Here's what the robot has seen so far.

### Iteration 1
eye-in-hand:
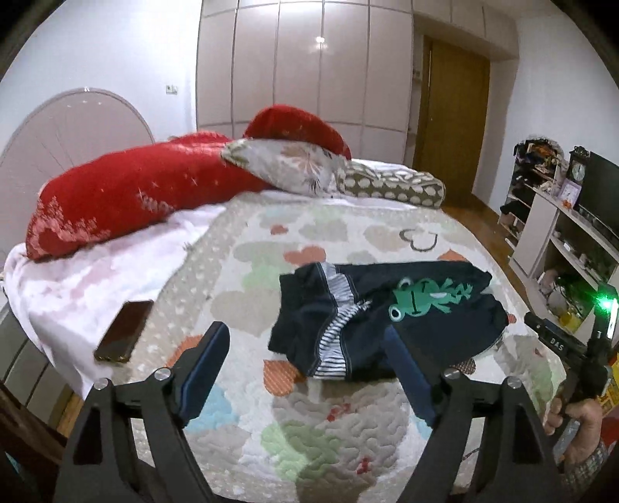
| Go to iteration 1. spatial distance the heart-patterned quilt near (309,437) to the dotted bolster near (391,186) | 80.0 centimetres |

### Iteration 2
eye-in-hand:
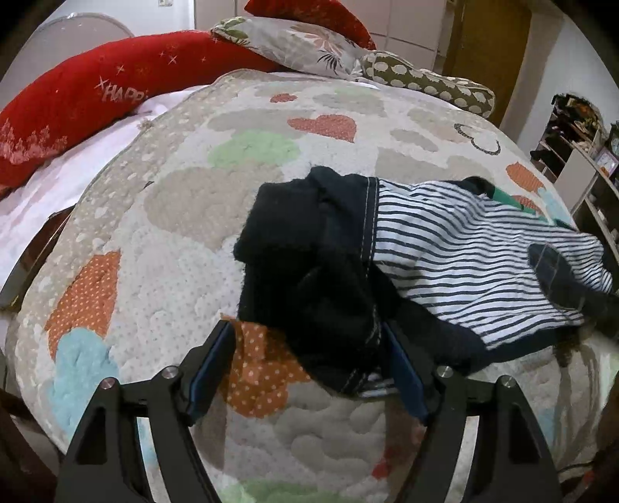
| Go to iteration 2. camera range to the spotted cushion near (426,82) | 45.2 centimetres |
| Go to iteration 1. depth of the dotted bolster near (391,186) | 79.2 centimetres |
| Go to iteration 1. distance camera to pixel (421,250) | 54.9 centimetres |
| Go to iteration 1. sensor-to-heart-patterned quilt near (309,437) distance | 21.8 centimetres |
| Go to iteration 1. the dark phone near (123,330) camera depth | 30.2 centimetres |
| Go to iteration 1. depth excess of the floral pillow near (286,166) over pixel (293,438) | 54.6 centimetres |
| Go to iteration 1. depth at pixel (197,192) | 67.5 centimetres |
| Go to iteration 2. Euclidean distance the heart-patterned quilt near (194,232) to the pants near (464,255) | 19.2 centimetres |
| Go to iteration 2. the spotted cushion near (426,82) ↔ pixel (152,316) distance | 74.6 centimetres |
